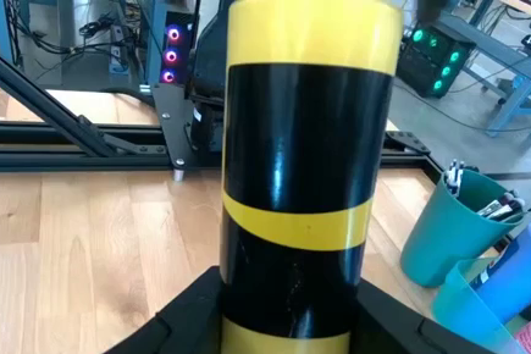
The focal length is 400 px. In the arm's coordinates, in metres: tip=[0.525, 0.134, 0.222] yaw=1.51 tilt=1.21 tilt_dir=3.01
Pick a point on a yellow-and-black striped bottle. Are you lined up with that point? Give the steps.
Yellow-and-black striped bottle: at (311, 53)
Spot straight below the gripper: (281, 285)
Error right in the picture ≈ -0.011 m (as if seen from straight overhead; perspective puts the point's pixel right of the landing spot)
Error up in the picture ≈ -0.001 m
Picture right, in the arm's axes = (cos(yaw), sin(yaw)) = (cos(1.51), sin(1.51)) = (0.061, 0.998)
Picture up, in the arm's axes = (-sin(yaw), cos(yaw)) = (-0.998, 0.061)
Move = error right * picture right + error up * picture up = -0.011 * (0.061, 0.998) + (-0.001) * (-0.998, 0.061) = (0.000, -0.011) m
Target = tip + move = (0.525, 0.134) + (0.000, -0.011) = (0.525, 0.123) m
Length of the move = sqrt(0.000^2 + (-0.011)^2) = 0.011 m
Lined up (within 0.02 m)? 0.011 < 0.02, so yes
